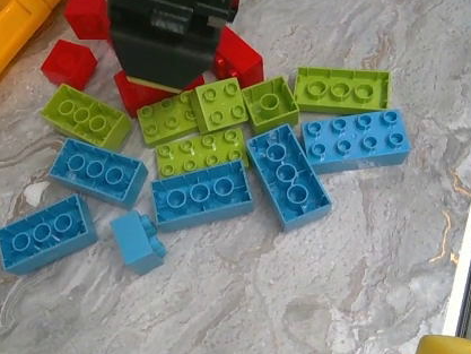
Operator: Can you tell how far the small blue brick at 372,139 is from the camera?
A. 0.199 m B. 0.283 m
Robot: B
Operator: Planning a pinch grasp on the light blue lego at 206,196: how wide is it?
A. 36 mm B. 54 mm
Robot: A
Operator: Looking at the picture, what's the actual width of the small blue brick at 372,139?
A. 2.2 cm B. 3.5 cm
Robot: B
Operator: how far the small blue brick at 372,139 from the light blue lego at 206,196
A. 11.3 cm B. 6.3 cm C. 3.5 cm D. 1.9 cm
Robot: A
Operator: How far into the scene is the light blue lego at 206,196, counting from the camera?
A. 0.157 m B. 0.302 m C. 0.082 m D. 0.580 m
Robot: B
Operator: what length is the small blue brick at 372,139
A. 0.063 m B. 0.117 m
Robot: A
